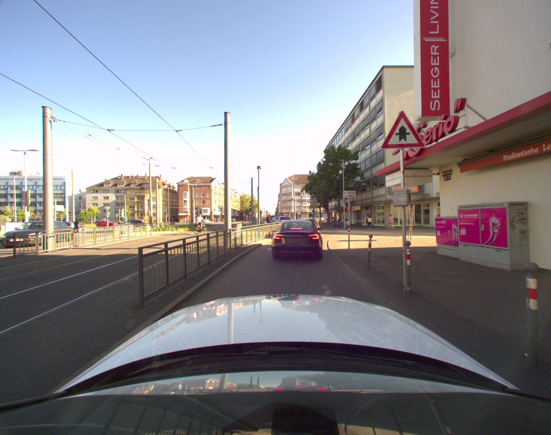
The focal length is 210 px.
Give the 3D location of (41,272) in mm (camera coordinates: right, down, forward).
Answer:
(-6519, 1527, 5653)

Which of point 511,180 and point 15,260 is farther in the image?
point 15,260

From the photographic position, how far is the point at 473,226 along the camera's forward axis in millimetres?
6101

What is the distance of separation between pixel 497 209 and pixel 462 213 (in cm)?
104

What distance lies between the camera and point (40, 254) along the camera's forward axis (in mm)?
8514

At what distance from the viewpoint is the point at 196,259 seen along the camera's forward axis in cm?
533

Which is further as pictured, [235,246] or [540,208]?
[235,246]

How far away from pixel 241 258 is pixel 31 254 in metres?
8.68

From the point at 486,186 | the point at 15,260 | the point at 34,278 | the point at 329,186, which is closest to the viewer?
the point at 34,278

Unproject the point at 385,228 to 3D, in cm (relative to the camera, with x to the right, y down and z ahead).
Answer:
(1203, 141, 2328)

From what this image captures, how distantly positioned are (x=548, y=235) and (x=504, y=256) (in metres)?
0.89

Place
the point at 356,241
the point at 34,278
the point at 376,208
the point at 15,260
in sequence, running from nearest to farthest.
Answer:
1. the point at 34,278
2. the point at 15,260
3. the point at 356,241
4. the point at 376,208

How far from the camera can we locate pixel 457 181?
7163 millimetres

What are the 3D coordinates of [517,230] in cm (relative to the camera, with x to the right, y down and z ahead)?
(606, 36, 524)

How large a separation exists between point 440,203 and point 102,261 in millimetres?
12307

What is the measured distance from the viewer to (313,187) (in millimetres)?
34217

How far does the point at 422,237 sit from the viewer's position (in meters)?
14.7

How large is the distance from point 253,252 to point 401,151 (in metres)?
6.64

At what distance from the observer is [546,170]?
482 centimetres

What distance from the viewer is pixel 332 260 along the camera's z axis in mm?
7248

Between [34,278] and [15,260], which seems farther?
[15,260]

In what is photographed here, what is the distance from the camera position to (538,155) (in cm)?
494

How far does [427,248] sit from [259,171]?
9.84 meters
